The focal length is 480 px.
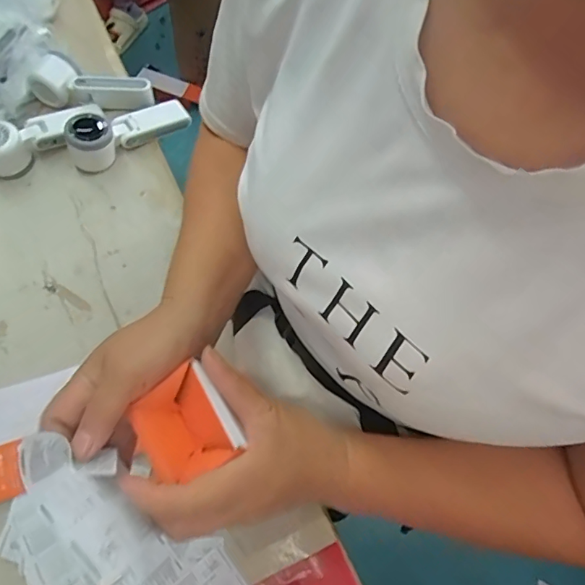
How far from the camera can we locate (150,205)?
0.615 meters

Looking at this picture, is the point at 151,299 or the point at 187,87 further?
the point at 187,87

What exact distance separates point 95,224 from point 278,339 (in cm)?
32.6

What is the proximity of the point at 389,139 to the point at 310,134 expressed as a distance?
0.135 ft

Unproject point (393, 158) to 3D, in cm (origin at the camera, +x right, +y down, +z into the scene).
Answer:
(4.3, -5.8, 21.0)

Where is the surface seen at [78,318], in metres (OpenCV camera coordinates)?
(-0.252, 0.031, 0.554)

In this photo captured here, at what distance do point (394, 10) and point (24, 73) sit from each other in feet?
2.083

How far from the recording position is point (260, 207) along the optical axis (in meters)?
0.260

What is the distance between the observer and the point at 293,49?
0.236 meters

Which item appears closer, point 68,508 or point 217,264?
point 68,508

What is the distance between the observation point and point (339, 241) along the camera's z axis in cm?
23.3

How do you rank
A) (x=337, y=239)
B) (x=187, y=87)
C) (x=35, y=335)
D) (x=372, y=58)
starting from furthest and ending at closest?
(x=187, y=87)
(x=35, y=335)
(x=337, y=239)
(x=372, y=58)

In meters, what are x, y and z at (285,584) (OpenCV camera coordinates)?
(-0.007, 0.289, 0.489)

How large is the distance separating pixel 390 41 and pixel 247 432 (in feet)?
0.721

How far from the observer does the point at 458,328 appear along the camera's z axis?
20.8 centimetres

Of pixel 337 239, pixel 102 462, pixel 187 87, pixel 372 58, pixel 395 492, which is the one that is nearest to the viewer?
pixel 372 58

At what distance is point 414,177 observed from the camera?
205mm

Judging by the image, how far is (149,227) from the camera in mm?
605

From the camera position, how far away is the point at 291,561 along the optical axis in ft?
1.623

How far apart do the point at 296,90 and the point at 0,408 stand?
1.522 ft

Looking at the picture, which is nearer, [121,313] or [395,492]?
[395,492]

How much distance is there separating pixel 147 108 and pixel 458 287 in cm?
57.1

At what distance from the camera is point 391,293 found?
222 mm
